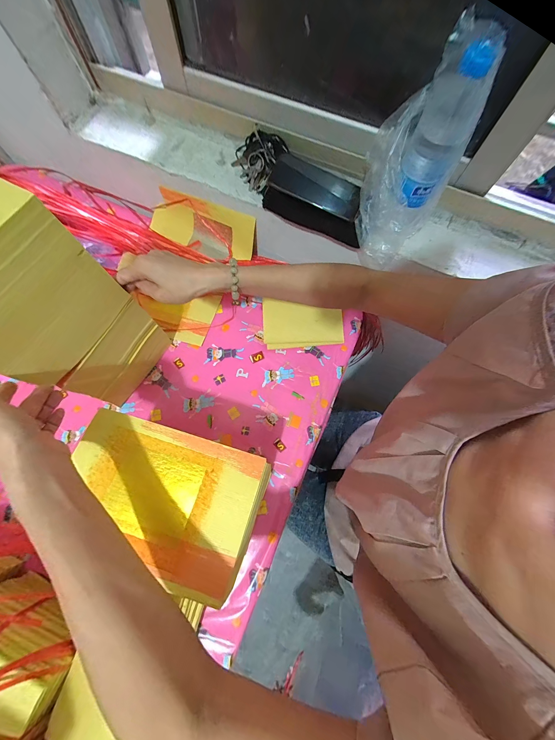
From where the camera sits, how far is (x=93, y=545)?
21.8 centimetres

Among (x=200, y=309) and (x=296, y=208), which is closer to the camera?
(x=296, y=208)

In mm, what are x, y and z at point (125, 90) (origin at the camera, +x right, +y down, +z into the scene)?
(-304, -558, 516)

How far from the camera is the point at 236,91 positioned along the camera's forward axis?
0.44 m

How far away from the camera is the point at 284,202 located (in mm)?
451

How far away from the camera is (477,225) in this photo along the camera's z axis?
1.457 ft

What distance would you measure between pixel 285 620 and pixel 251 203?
137.3 cm

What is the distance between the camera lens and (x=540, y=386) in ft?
0.63

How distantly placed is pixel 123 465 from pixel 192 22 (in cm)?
69.5

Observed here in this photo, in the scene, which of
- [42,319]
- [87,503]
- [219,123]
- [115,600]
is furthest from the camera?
[219,123]

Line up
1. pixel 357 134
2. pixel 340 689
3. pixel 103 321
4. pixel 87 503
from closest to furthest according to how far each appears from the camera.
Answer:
pixel 87 503
pixel 103 321
pixel 357 134
pixel 340 689

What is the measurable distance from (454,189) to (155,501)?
24.49 inches

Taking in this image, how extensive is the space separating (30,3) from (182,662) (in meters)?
0.92

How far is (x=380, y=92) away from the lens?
0.44 metres

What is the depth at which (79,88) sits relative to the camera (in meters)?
0.53

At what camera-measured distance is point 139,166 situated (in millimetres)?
531

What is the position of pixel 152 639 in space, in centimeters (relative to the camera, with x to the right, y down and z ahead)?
(-9.6, 20.5, 20.3)

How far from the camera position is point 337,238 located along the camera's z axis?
45.8 cm

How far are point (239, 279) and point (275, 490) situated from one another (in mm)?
356

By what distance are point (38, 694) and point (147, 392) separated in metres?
0.38

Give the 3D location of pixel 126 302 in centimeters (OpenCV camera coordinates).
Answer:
(-22.3, -10.1, 38.6)

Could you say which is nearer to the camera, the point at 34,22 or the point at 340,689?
the point at 34,22

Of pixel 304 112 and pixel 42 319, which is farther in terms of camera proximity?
pixel 304 112
